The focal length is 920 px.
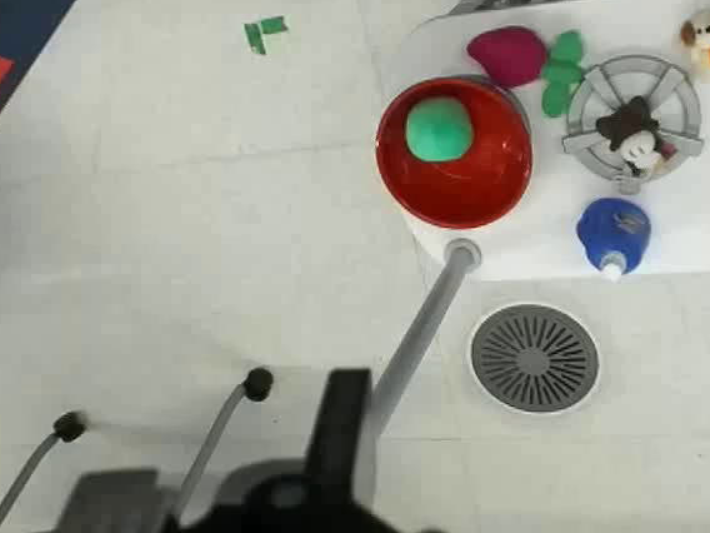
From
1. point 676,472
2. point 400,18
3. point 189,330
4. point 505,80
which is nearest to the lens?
point 505,80

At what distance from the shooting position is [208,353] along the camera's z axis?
73.54 inches

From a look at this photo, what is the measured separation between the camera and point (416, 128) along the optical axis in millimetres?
915

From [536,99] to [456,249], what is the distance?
202 mm

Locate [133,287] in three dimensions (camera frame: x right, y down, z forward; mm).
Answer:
(-427, 42, 1851)

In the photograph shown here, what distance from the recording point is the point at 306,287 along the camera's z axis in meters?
1.717

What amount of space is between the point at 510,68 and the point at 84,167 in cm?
105.9

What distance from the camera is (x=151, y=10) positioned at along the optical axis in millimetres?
1556

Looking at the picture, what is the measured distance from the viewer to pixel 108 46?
63.59 inches

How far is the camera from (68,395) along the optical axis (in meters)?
2.052

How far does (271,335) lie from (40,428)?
67.1 centimetres

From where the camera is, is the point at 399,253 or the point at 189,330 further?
the point at 189,330

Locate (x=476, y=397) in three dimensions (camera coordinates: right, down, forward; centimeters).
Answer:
(23.2, 24.9, 172.1)

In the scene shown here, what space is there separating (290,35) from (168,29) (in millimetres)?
213

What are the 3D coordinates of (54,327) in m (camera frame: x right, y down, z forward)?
(-0.611, 0.127, 1.968)

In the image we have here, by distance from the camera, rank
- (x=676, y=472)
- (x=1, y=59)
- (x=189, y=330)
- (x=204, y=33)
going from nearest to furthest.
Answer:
(x=1, y=59), (x=204, y=33), (x=676, y=472), (x=189, y=330)

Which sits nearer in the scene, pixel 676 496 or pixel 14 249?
pixel 676 496

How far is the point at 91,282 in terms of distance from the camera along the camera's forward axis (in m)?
1.877

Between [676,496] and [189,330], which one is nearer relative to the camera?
[676,496]

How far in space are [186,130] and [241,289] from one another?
0.315m

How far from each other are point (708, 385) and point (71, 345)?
1274 mm

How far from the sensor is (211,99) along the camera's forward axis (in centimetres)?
159.7

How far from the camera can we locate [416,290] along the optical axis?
164.1 cm
